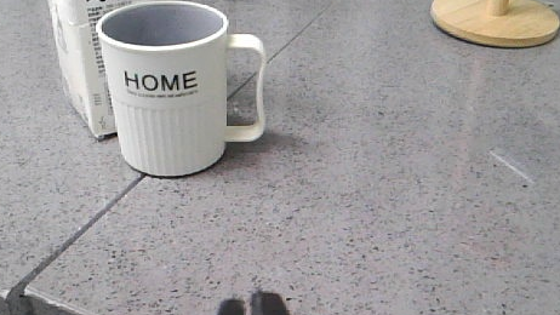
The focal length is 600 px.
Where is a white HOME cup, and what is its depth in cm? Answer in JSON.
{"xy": [171, 127], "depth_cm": 37.9}
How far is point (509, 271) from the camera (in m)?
0.333
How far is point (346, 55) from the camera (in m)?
0.565
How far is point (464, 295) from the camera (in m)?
0.320
